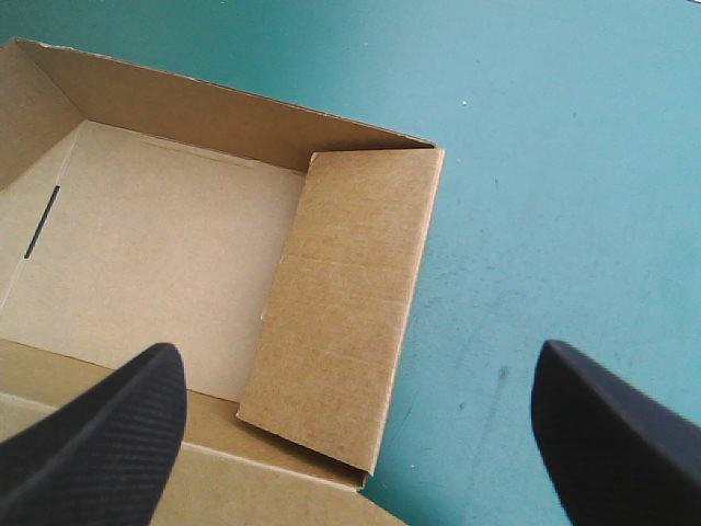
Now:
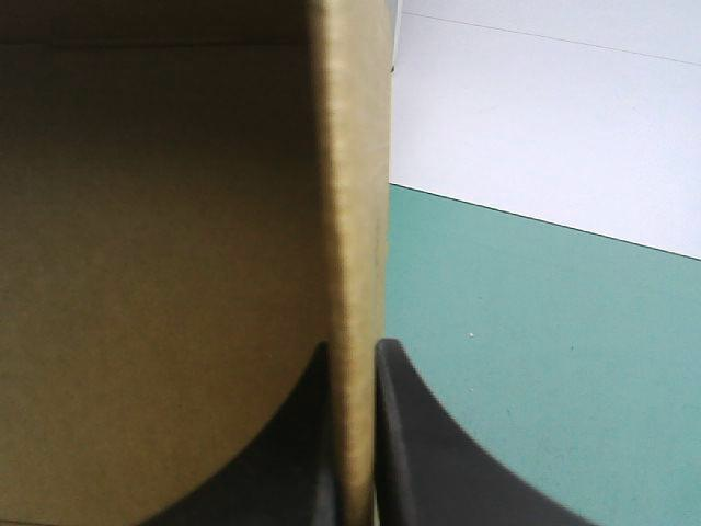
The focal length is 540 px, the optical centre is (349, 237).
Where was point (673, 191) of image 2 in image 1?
out of view
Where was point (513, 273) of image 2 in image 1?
[516, 24]
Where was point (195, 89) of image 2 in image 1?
out of view
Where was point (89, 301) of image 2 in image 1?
out of view
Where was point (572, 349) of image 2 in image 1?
[573, 110]
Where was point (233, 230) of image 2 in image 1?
out of view
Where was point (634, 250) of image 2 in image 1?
out of view
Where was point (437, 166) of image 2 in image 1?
out of view
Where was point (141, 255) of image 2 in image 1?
out of view
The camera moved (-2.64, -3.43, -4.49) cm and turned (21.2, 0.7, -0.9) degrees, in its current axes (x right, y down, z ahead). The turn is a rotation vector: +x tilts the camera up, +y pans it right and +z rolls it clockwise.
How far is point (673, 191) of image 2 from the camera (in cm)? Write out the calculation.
Match in image 1: out of view, so can't triangulate
Depth by eye ~ 60.2 cm
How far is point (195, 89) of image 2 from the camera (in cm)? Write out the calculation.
Match in image 1: out of view, so can't triangulate
Depth by eye ~ 18.3 cm
